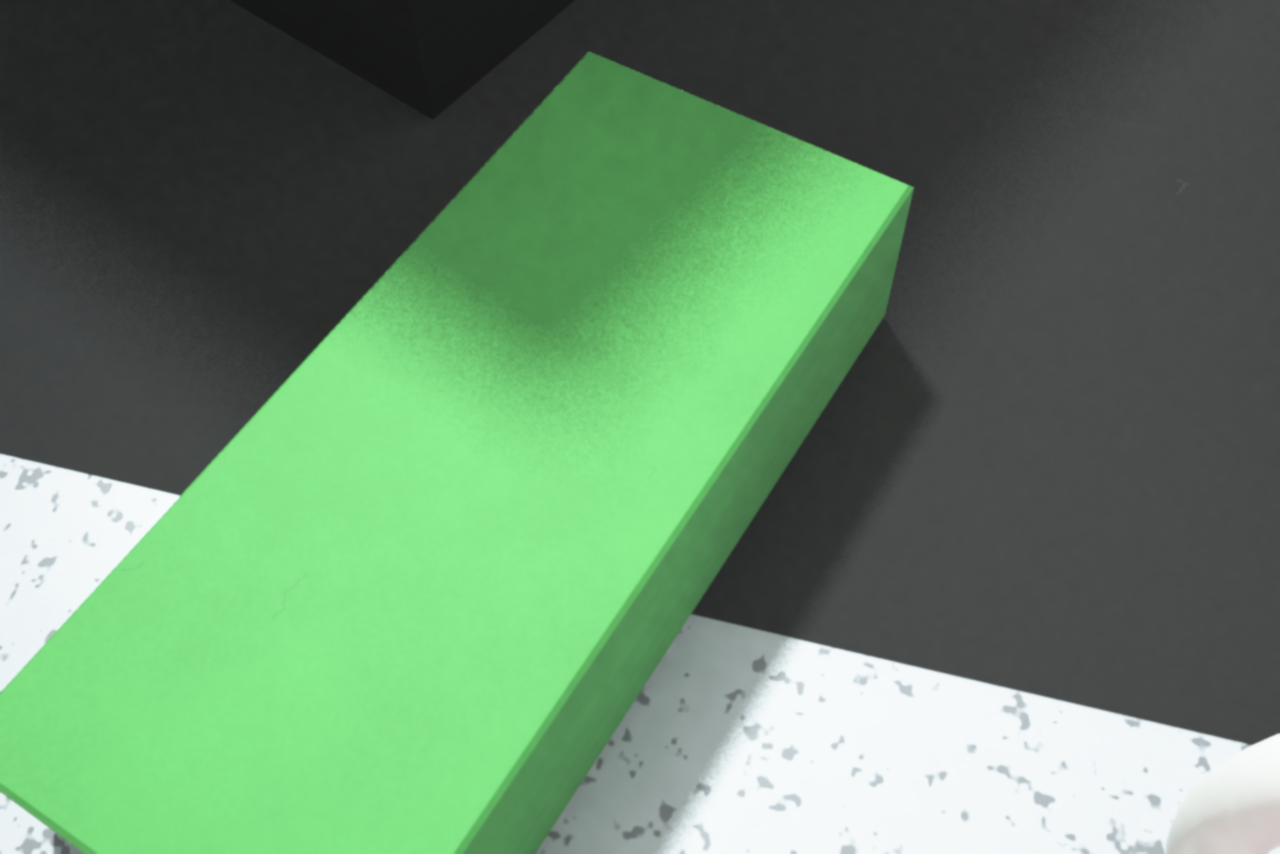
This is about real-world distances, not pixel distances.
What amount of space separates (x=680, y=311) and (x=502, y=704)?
7.0 centimetres

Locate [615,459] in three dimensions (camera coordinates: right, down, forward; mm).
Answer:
(-4, 5, 198)

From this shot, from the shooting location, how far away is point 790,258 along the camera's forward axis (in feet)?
0.715

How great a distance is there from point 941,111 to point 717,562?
0.403 feet

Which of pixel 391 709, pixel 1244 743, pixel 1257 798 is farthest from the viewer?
pixel 1244 743

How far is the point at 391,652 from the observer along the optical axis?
0.595 ft

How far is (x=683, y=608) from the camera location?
21.6 cm

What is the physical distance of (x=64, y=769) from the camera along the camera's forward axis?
0.569 feet

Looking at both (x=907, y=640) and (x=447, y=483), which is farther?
(x=907, y=640)

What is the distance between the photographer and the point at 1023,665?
21.9 centimetres

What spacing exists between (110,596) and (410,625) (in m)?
0.043

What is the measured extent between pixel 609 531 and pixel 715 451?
21 millimetres

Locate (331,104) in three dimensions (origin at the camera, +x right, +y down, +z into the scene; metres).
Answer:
(-0.068, -0.071, 0.292)

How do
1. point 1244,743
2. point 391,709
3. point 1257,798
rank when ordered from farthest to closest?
point 1244,743 > point 391,709 > point 1257,798

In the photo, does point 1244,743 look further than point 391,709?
Yes

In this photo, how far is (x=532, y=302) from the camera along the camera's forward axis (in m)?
0.214

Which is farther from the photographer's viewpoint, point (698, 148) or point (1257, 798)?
point (698, 148)

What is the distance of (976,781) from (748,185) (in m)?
0.104

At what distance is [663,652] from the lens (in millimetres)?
218

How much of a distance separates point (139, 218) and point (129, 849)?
0.488ft

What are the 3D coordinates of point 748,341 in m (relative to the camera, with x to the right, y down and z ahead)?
(0.017, -0.013, 0.209)

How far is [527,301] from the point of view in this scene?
214 millimetres

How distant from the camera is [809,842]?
0.204m
